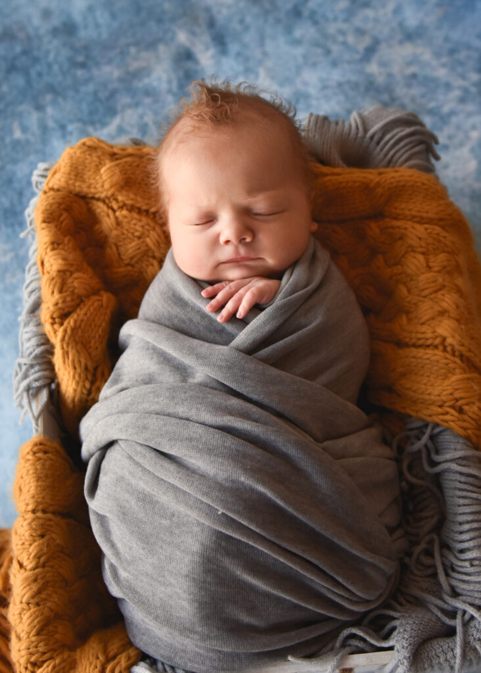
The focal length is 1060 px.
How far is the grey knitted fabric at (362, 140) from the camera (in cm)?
73.2
